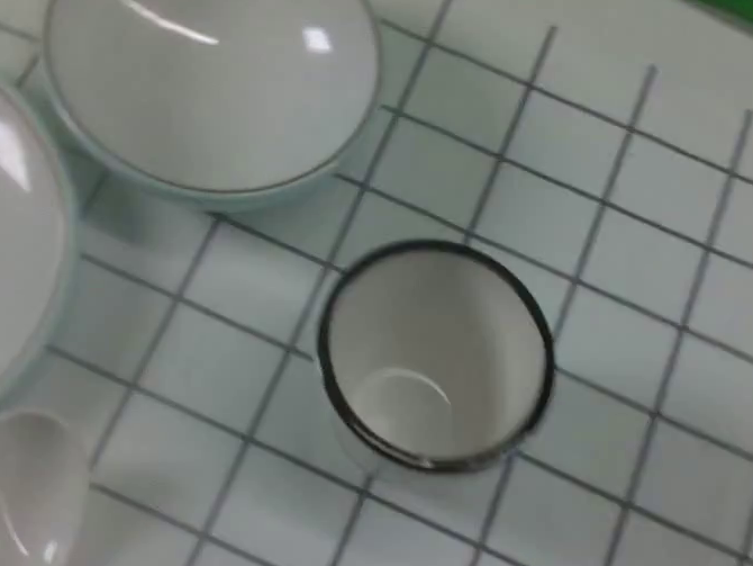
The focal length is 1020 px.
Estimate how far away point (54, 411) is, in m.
0.378
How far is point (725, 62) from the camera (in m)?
0.472
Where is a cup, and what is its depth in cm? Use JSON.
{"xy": [436, 341], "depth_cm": 36.9}
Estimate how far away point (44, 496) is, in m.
0.354
